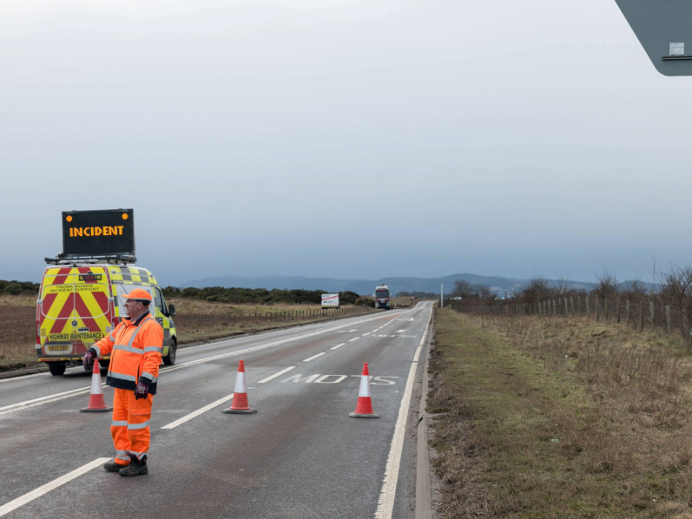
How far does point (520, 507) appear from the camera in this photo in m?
5.97

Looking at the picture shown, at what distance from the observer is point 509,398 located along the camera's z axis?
12042mm

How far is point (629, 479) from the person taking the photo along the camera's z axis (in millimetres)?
6711

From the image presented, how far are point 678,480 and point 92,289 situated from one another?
1470 cm

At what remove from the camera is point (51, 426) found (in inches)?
416

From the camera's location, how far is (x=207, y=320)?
50.7 m

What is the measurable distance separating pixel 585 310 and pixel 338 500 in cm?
3186

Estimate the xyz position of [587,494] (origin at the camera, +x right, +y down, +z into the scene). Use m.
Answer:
(2.05, 2.00, 6.31)

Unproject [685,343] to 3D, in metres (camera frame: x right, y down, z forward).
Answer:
(9.25, 2.29, 20.12)

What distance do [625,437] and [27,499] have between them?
622 cm

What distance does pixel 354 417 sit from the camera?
11.6m

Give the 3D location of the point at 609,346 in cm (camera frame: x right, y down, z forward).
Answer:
(776, 258, 2183)

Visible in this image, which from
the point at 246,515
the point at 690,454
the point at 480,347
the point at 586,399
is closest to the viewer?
the point at 246,515

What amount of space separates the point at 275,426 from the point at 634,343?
14.5 metres

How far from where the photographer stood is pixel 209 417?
11.4 meters

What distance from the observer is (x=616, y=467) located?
7.07 m

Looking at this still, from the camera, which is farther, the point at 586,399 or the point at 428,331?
the point at 428,331

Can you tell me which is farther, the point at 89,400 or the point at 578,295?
the point at 578,295

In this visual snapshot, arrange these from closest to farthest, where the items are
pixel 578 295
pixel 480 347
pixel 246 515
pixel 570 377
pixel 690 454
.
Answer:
pixel 246 515, pixel 690 454, pixel 570 377, pixel 480 347, pixel 578 295

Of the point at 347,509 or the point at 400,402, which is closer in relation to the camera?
the point at 347,509

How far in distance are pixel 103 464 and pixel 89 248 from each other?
54.3 ft

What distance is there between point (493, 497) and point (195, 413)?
6.64m

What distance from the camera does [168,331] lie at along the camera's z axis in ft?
68.3
